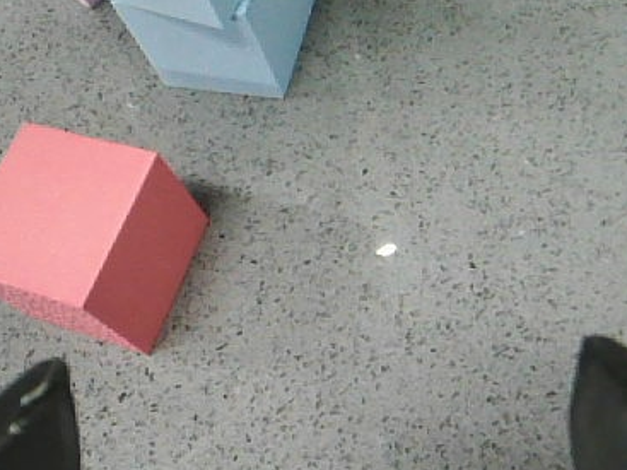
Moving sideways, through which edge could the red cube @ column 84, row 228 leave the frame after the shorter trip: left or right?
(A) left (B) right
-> A
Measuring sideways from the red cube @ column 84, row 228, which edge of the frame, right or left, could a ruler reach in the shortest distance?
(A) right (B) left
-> B
